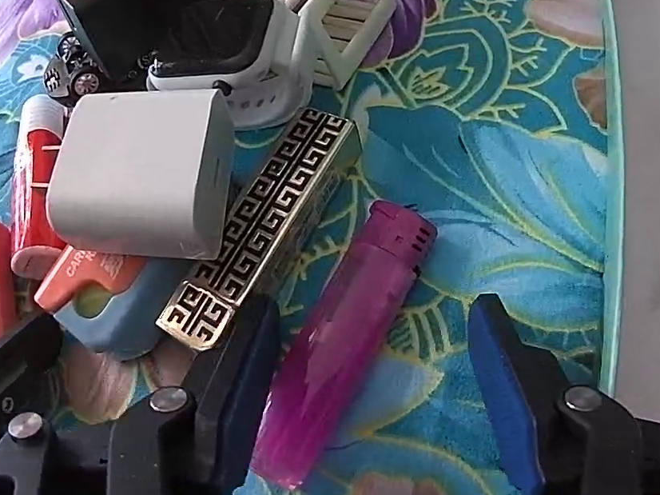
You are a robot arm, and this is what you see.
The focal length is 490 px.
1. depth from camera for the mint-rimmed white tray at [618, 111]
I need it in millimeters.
119 millimeters.
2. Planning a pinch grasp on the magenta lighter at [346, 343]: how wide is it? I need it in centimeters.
2.0 centimeters.
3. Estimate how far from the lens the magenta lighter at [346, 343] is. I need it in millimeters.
117 millimeters.
